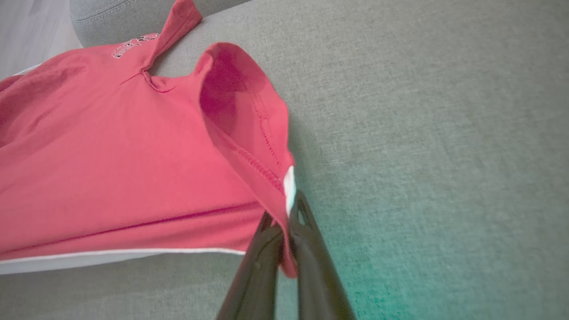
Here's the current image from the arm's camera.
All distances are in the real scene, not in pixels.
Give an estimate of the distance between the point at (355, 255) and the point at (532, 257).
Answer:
roughly 3.2 in
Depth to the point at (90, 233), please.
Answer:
roughly 5.7 in
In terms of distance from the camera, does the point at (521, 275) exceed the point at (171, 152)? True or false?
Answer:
false
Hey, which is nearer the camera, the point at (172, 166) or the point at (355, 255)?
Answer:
the point at (355, 255)
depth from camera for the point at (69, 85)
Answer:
roughly 8.8 in
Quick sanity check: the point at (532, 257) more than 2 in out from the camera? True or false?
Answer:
true
